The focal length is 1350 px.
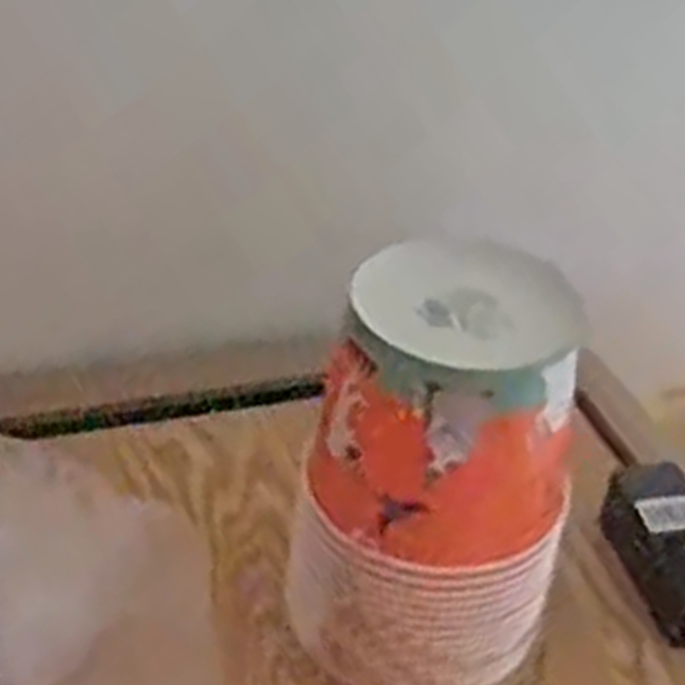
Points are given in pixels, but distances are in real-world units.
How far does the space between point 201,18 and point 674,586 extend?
876 millimetres

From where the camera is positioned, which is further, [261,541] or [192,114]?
[192,114]

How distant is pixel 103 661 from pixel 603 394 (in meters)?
0.491

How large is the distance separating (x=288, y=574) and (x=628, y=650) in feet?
0.723

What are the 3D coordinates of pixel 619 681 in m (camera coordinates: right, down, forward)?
(0.169, 0.207, 0.825)

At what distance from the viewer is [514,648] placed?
801 millimetres

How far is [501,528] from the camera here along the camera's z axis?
0.762 meters

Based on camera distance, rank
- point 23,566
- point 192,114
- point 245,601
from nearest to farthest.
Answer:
1. point 23,566
2. point 245,601
3. point 192,114

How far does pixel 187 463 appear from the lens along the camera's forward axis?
955 mm

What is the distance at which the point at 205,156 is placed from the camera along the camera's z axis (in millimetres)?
1571

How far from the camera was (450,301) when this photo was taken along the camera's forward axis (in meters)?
0.746

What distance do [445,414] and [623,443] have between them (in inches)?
15.48

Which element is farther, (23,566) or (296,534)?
(296,534)

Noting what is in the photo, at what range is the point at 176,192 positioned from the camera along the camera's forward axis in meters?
1.596

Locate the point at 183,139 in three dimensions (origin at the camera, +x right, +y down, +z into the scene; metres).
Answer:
(-0.183, -0.234, 1.555)

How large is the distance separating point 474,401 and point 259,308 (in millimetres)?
1003

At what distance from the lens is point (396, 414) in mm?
717

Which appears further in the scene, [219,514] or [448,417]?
[219,514]

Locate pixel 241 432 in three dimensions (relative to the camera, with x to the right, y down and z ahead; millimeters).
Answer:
(-75, 67, 999)

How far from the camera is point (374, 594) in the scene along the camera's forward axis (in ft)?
2.531

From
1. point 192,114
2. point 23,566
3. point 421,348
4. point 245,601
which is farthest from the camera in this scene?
point 192,114

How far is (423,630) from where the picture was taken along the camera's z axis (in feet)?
2.557

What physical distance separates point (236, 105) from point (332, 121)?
0.362ft
